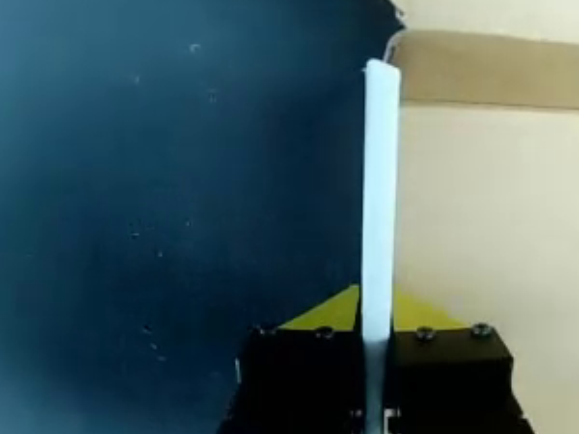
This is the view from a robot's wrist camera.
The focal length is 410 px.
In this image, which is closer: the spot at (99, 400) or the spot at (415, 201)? The nearer one is the spot at (415, 201).
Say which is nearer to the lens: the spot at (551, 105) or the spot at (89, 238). the spot at (551, 105)
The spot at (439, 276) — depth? 109 millimetres from the camera.
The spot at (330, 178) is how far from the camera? Estimated at 118 millimetres.
